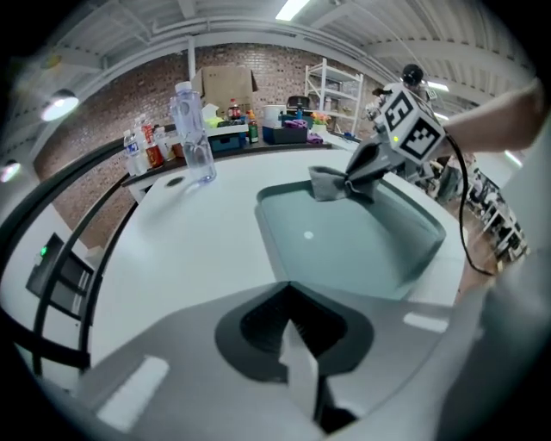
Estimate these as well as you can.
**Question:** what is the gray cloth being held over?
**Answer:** the gray cloth is over the greenish tray on the white table.

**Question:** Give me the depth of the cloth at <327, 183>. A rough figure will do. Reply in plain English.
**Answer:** The depth of the cloth at <327, 183> is 24 centimeters.

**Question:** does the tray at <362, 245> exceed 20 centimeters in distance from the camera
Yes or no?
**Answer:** no

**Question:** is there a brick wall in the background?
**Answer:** yes, there is

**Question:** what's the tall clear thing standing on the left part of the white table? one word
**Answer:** bottle

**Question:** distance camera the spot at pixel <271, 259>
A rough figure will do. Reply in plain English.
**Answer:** The depth of the spot at pixel <271, 259> is 15 centimeters.

